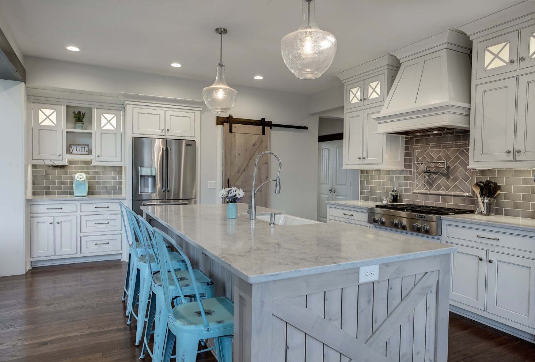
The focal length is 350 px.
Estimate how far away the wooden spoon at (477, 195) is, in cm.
349.7
